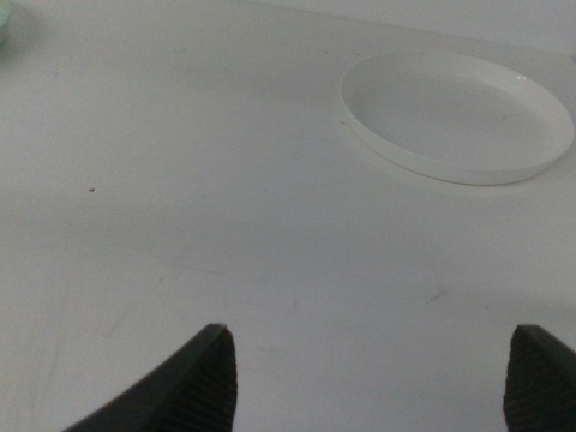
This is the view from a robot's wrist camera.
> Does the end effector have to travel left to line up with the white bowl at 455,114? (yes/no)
no
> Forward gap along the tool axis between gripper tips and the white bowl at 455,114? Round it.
about 35cm
